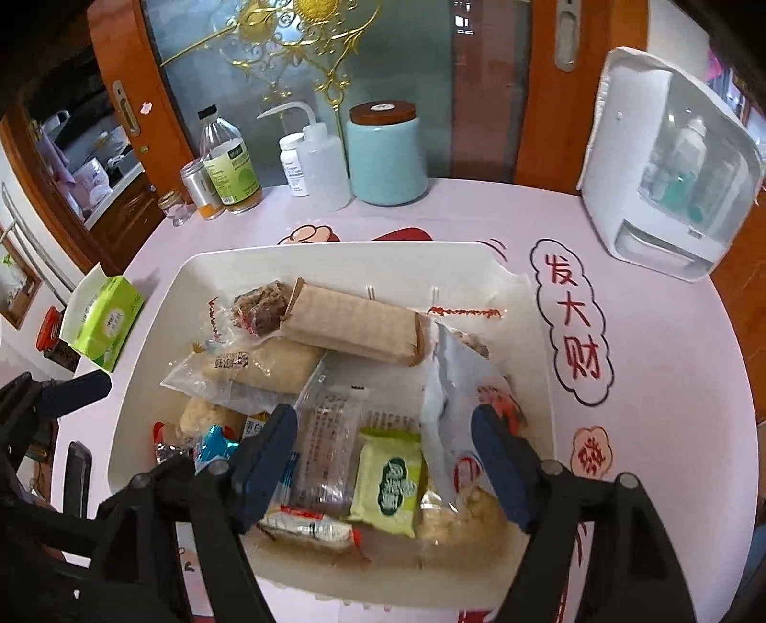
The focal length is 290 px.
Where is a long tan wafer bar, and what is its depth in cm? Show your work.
Location: (354, 331)
Opposite edges: (288, 308), (420, 343)
Apparent span = √((420 − 288)² + (343 − 308)²) = 137 px
Physical span ≈ 11.6 cm
Distance from the camera = focal length × physical span / apparent span = 290 × 11.6 / 137 = 24.6 cm
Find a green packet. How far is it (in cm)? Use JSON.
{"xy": [390, 482], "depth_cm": 15.9}
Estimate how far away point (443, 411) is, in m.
0.14
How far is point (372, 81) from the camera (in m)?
0.32
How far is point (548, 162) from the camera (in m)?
0.37
